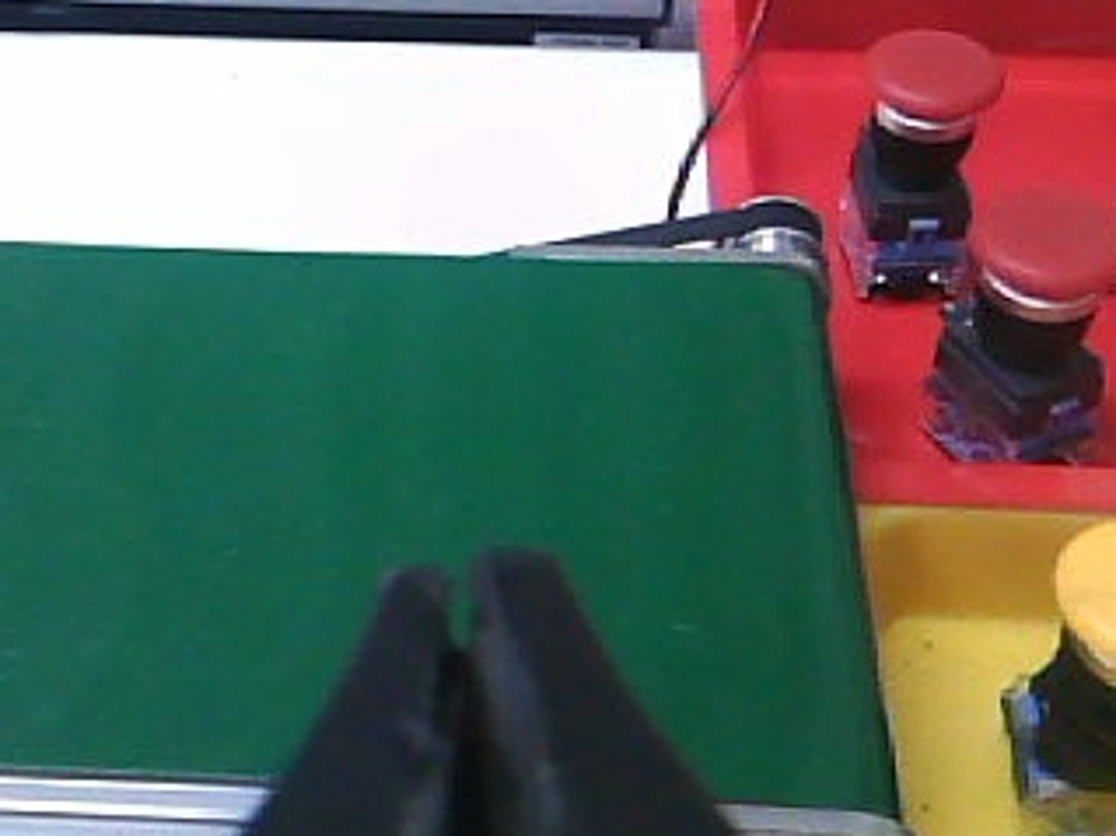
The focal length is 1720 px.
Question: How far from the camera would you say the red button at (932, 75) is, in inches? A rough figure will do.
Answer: That's 19 in.

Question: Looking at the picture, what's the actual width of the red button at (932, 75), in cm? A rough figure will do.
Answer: My estimate is 4 cm.

